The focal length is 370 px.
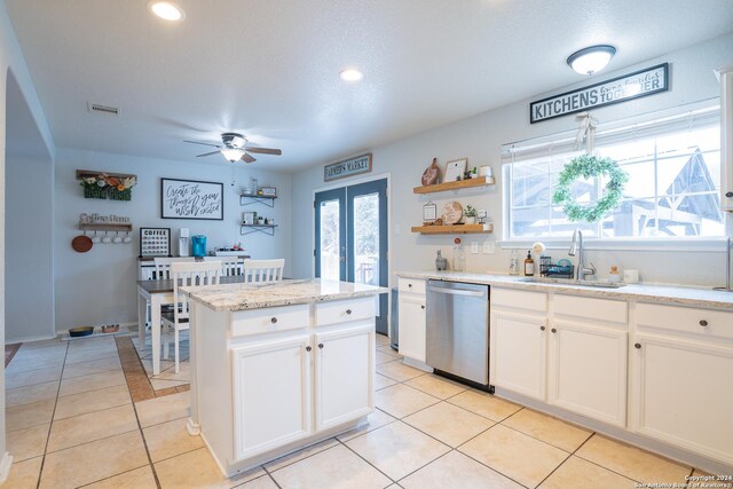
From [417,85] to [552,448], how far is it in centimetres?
263

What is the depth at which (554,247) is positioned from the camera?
299 cm

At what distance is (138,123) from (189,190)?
187 centimetres

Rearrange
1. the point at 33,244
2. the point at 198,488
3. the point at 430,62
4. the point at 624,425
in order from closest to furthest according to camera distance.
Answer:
the point at 198,488 < the point at 624,425 < the point at 430,62 < the point at 33,244

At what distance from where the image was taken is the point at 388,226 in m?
4.54

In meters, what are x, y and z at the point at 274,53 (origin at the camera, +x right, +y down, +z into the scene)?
(-0.60, -1.24, 2.41)

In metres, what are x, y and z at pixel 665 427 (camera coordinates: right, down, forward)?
(1.61, 0.98, 2.00)

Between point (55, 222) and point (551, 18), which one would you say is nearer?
point (551, 18)

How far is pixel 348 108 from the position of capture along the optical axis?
11.1 ft

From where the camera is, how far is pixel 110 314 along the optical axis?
4988mm

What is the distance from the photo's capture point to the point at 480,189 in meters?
3.55

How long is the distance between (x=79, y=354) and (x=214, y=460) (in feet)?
9.53

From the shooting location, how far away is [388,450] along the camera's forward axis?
2.13 metres

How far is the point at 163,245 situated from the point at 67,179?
1362 mm

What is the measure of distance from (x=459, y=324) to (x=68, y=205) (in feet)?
16.4

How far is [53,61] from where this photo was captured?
2.48m

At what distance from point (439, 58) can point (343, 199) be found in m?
2.97

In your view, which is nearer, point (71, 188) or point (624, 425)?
point (624, 425)

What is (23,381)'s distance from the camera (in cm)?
314

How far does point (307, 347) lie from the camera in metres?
2.05

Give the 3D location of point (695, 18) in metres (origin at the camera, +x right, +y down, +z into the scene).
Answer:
(1.83, -1.26, 2.07)

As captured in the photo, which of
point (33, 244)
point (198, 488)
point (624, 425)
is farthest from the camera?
point (33, 244)

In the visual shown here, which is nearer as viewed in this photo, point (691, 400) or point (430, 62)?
point (691, 400)
